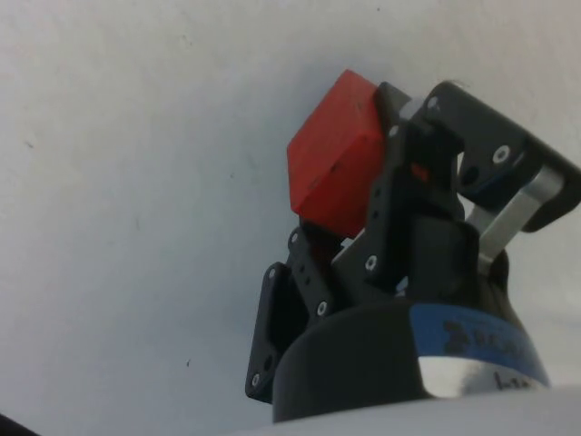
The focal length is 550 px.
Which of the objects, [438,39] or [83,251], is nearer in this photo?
[438,39]

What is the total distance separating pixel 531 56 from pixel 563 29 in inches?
0.76

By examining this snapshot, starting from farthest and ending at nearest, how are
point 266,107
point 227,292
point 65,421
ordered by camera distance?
point 65,421
point 227,292
point 266,107

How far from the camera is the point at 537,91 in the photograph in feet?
1.021

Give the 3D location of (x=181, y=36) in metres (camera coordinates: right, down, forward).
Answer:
(-0.059, -0.101, 0.293)

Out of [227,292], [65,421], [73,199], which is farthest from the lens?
[65,421]

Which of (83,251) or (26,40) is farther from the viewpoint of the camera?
(83,251)

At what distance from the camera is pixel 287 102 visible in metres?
0.318

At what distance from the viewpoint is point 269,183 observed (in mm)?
359

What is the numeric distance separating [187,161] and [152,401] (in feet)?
0.995

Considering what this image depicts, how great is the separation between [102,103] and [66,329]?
0.762 feet

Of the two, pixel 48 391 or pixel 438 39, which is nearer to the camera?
pixel 438 39

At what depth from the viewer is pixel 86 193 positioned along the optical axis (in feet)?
1.208

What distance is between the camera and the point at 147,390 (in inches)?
21.10

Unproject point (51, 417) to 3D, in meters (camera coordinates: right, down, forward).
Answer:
(-0.249, 0.196, 0.576)

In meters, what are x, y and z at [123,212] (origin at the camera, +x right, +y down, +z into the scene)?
(-0.115, -0.011, 0.379)

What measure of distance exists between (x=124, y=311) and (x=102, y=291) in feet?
0.091

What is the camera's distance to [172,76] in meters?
0.309

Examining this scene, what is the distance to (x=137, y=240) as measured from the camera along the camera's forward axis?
15.65 inches

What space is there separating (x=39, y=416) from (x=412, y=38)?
1.711 ft

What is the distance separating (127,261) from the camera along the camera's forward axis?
0.413m

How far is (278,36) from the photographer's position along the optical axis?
292 millimetres

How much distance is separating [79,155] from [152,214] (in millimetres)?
61
